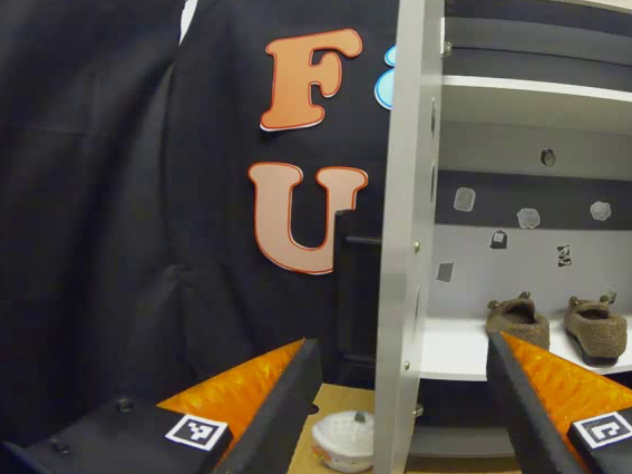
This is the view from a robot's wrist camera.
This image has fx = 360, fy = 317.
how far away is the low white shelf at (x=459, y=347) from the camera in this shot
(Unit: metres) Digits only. 0.541
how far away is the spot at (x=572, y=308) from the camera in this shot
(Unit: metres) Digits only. 0.495
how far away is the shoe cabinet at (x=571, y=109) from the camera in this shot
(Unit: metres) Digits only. 0.415
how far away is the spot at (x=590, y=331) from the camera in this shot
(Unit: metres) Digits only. 0.394
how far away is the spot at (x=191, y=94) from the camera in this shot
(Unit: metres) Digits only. 0.951
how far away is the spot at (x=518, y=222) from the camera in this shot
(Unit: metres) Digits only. 0.624
